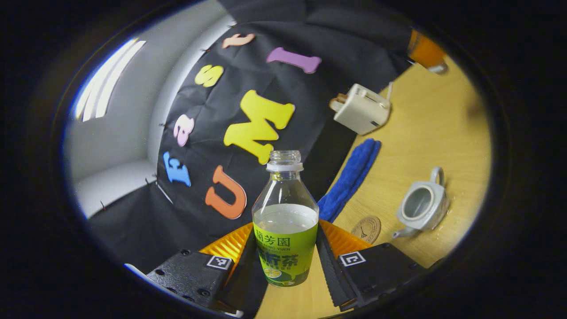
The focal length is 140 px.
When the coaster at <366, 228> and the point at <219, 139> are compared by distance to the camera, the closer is the coaster at <366, 228>.
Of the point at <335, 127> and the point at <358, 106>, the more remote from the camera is the point at <335, 127>.
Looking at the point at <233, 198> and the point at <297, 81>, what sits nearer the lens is the point at <297, 81>.
